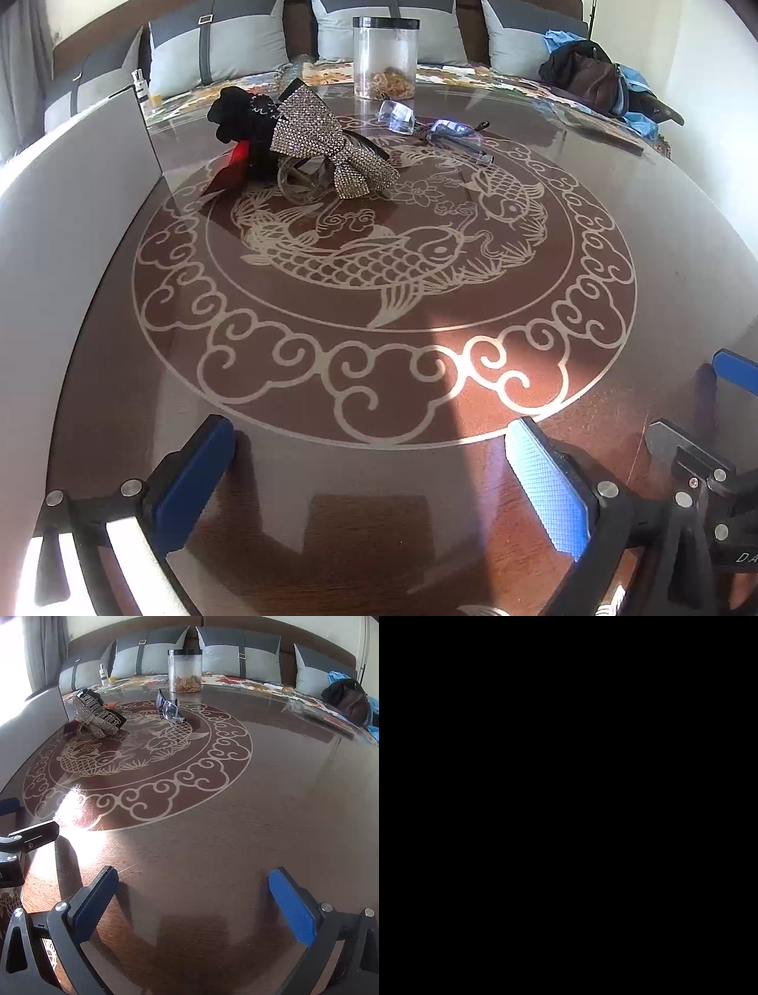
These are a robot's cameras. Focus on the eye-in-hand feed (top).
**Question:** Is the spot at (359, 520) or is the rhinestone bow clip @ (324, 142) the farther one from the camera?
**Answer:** My answer is the rhinestone bow clip @ (324, 142).

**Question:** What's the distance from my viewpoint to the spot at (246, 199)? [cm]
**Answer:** Roughly 20.1 centimetres.

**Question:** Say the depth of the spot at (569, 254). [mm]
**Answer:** Depth: 176 millimetres.

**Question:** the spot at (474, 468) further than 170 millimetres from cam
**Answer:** Nope.

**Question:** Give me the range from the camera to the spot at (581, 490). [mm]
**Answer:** Approximately 62 millimetres.

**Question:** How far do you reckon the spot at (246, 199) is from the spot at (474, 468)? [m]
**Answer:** Approximately 0.207 metres.

